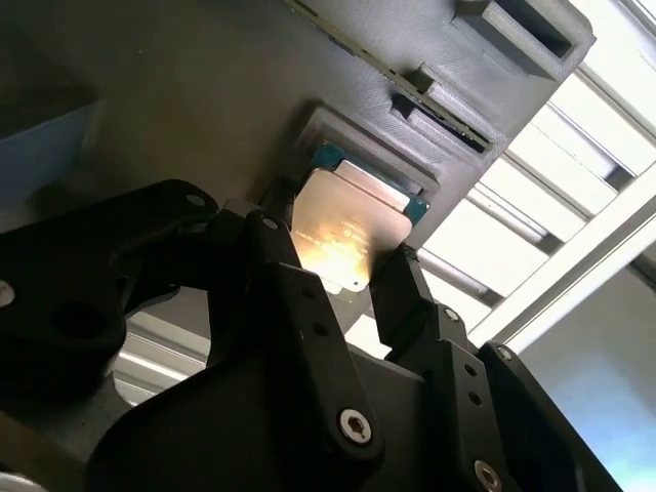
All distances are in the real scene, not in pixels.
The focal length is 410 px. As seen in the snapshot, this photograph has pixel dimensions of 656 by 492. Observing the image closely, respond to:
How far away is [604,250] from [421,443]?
0.581 ft

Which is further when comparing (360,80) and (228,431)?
(360,80)

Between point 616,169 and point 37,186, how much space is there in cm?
23.2

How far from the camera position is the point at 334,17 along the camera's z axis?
0.455 ft

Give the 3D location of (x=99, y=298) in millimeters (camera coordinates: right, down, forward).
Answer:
(-38, 9, 67)

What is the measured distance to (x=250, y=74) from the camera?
0.147m

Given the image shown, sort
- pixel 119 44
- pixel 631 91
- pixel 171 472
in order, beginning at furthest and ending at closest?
1. pixel 631 91
2. pixel 119 44
3. pixel 171 472

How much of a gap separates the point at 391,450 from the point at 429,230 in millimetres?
125

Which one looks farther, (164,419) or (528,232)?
(528,232)

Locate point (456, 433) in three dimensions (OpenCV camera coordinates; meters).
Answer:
(0.023, 0.033, 0.072)

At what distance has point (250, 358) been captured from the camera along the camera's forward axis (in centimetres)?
7.7

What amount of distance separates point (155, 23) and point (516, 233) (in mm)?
174

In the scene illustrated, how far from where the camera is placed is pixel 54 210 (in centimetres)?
17.3

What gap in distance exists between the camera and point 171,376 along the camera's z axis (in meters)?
0.235

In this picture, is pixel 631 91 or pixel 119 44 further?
pixel 631 91

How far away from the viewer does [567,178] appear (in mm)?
180

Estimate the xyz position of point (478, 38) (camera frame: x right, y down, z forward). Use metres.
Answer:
(0.053, -0.073, 0.141)

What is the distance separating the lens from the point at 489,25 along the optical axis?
0.122 m

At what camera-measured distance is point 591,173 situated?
7.03 inches

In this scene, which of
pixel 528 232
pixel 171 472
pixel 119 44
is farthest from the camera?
pixel 528 232

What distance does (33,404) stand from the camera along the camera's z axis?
0.058m

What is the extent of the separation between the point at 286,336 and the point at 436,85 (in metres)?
0.097
